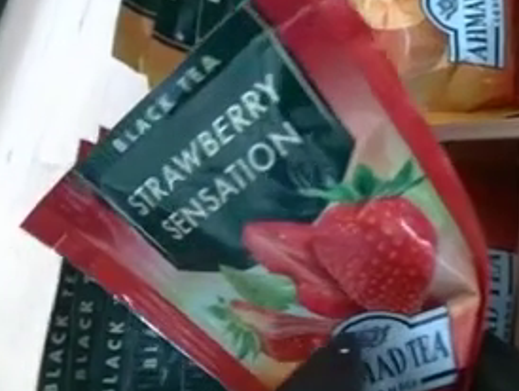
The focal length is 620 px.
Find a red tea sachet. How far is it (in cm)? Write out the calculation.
Location: (262, 213)
Opposite edges: (163, 82), (464, 390)
Size in pixels = sqrt((464 - 163)**2 + (390 - 82)**2) = 431 px
True size ~ 6.4 cm
Depth = focal length * true size / size in pixels = 620 * 6.4 / 431 = 9.2 cm
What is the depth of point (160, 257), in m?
0.10
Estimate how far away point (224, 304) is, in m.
0.10
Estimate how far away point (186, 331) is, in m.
0.10
